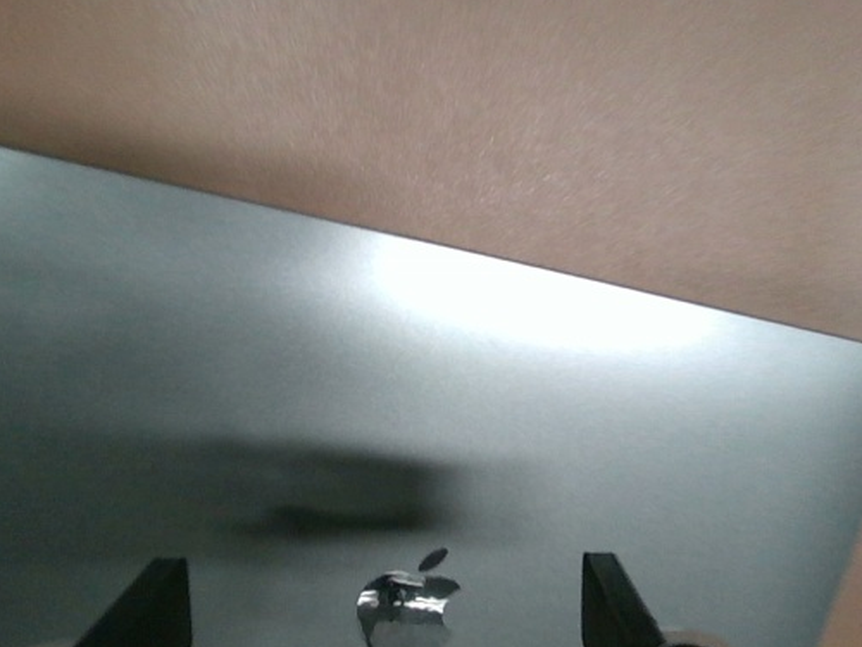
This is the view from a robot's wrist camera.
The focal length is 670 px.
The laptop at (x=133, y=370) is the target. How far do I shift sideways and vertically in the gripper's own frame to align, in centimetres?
6.7 left / 4.8 up
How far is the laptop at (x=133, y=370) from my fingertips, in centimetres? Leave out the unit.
8.3
